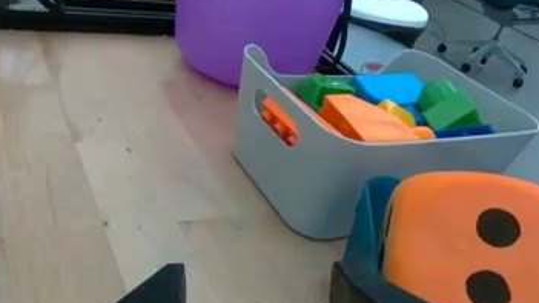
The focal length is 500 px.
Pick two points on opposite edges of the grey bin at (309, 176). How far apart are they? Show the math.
True size ≈ 19.7 cm
Edges: (235, 140), (521, 149)
Apparent size = √((521 - 235)² + (149 - 140)²) = 286 px
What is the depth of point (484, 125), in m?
0.35
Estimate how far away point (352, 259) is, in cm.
26.3
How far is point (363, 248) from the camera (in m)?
0.25
